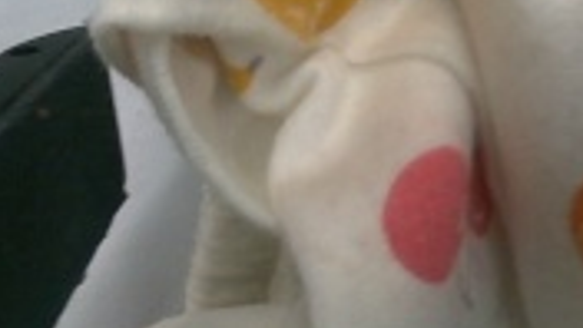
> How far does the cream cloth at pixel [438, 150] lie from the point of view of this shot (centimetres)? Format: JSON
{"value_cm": 7.8}
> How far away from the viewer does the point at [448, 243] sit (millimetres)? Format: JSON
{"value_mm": 76}
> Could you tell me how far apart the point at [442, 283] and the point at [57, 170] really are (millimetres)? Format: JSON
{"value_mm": 45}
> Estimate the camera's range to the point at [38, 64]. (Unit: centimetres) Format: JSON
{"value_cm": 8.7}
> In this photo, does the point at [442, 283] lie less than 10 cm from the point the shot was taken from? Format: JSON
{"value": true}
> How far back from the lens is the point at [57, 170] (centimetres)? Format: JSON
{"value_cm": 8.5}
